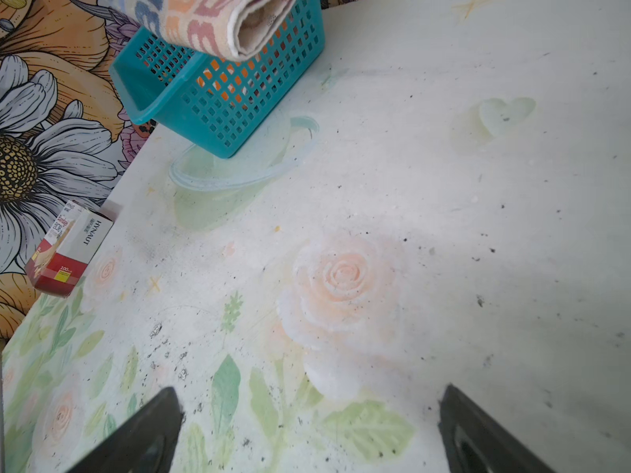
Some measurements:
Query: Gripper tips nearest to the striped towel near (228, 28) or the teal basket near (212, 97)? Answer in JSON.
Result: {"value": "striped towel"}
